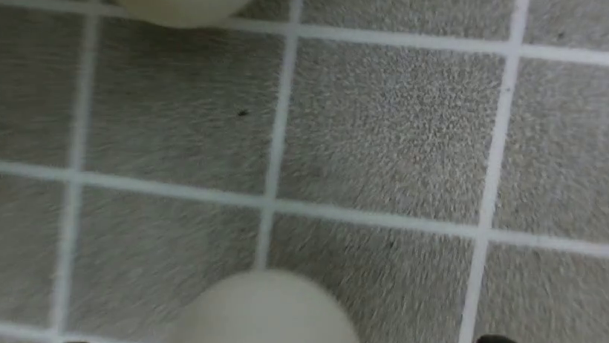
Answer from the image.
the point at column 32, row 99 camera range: 15.7 centimetres.
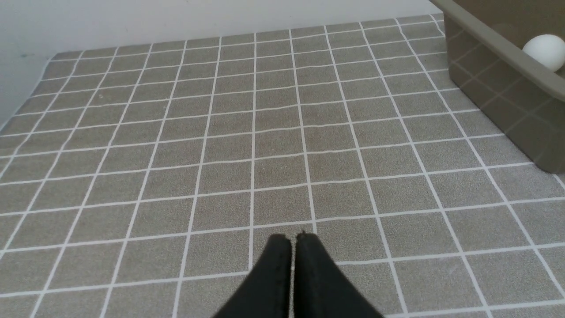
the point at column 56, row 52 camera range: 56.4 centimetres.
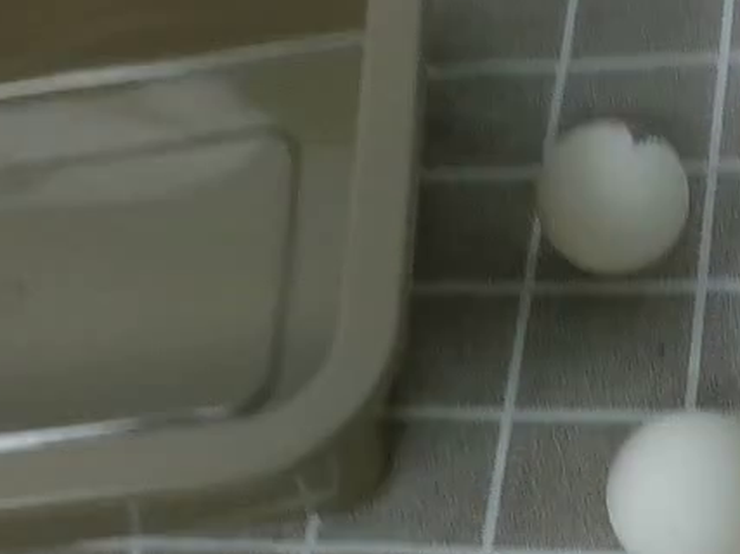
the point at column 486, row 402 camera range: 41.8 centimetres.
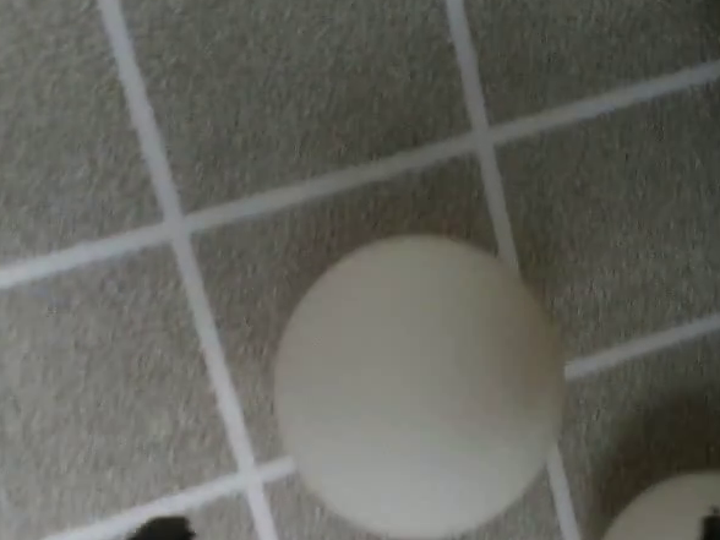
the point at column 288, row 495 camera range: 16.8 centimetres.
